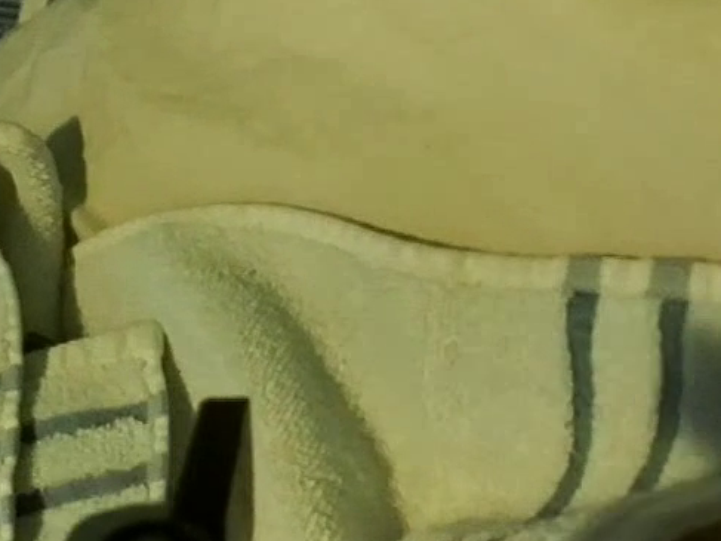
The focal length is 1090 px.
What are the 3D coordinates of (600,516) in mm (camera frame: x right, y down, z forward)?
(45, 46, 202)

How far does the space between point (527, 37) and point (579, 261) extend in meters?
0.055

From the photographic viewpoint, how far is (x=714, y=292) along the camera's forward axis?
214 millimetres

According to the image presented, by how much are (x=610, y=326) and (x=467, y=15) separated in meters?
0.087

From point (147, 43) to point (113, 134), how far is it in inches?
1.37

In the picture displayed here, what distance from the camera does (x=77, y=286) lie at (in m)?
0.389

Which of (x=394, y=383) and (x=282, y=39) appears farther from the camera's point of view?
(x=282, y=39)

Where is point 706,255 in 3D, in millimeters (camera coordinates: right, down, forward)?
(69, -3, 218)

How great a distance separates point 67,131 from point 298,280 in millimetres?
158

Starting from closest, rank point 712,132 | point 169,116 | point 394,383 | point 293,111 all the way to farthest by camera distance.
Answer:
point 712,132 < point 394,383 < point 293,111 < point 169,116

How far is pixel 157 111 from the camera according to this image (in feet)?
1.217

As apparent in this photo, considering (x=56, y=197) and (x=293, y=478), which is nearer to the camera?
(x=293, y=478)

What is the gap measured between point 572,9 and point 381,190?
71 millimetres

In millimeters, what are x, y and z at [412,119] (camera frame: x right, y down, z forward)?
(13, -39, 282)

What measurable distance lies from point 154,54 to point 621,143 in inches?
7.84

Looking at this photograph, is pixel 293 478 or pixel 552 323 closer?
pixel 552 323

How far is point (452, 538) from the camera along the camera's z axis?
0.811ft

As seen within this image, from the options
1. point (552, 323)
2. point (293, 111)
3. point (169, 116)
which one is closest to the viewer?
point (552, 323)

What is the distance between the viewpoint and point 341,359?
29.8 centimetres

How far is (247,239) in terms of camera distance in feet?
1.082

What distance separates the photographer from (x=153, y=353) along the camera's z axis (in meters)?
0.352

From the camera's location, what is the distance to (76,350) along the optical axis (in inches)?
14.29

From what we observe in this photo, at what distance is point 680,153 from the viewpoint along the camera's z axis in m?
0.222
